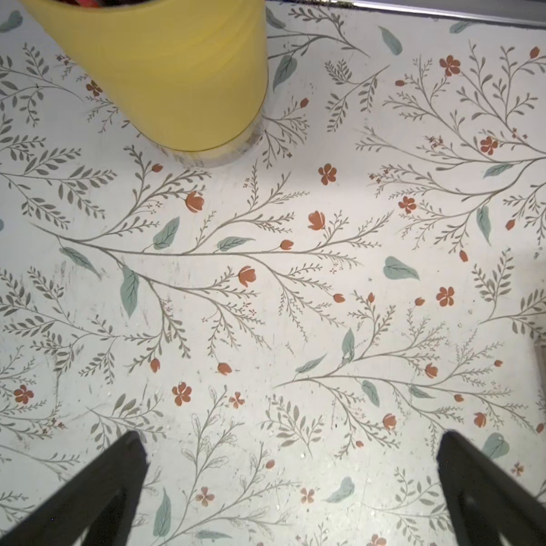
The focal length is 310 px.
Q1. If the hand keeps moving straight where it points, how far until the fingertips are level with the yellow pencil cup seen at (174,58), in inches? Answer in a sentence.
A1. Counting only the direction the gripper points, the yellow pencil cup seen at (174,58) is ahead of the jaw tips by 4 in.

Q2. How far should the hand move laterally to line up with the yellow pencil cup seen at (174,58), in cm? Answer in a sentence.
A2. The left-right offset of the yellow pencil cup seen at (174,58) with respect to the end effector is 5 cm to the left.

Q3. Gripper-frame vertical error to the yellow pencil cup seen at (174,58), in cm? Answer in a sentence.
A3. In the gripper's frame, the vertical correction needed to align with the yellow pencil cup seen at (174,58) is 11 cm up.

